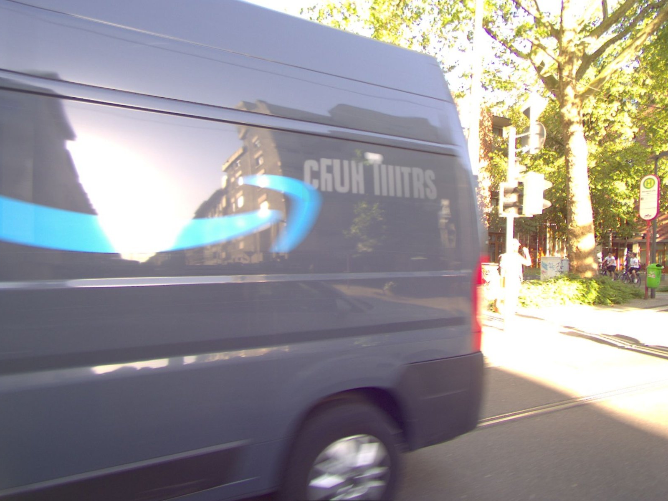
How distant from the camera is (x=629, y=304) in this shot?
10.8 metres

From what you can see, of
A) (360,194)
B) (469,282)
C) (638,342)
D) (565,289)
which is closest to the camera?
(360,194)

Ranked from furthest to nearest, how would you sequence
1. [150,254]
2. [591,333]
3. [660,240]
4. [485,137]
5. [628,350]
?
[660,240] → [591,333] → [628,350] → [485,137] → [150,254]

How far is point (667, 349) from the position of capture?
21.7ft

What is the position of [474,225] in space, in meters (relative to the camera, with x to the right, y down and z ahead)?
(0.84, -0.14, 2.45)

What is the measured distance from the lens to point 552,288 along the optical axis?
1196 centimetres

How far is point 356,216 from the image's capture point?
208 cm

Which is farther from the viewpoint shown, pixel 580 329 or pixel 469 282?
pixel 580 329

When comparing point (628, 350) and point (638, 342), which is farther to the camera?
point (638, 342)

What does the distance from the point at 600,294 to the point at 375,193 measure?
12189 mm

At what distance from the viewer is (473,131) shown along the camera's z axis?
2565 millimetres

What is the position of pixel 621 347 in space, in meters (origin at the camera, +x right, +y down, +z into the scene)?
(4.77, 1.55, 6.69)

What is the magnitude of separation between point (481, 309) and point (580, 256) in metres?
11.9

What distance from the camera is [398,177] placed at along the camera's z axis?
2.23 meters

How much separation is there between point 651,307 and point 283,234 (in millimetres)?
11915

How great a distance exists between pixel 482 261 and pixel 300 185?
126 centimetres

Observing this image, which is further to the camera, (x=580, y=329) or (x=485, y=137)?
(x=580, y=329)

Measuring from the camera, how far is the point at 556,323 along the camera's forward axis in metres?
8.75

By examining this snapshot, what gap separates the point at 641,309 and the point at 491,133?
10155 mm

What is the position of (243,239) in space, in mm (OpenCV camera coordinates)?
(-391, -47, 1797)

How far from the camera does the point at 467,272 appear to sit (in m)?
2.43

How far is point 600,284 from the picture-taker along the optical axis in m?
11.9

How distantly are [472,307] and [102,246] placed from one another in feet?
6.35
